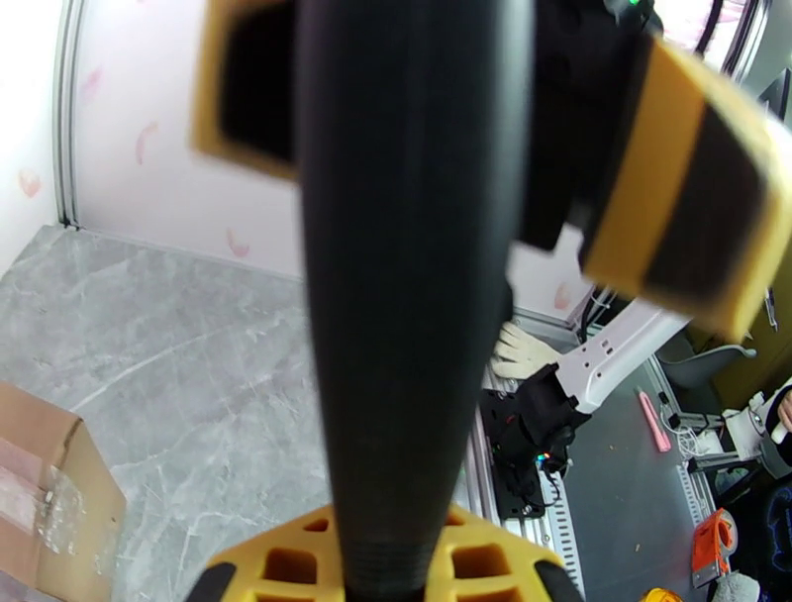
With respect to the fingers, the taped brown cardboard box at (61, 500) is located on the left.
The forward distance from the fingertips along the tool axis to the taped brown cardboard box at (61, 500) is 1.7 in.
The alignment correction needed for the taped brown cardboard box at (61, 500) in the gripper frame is 8.1 in left and 4.0 in down.
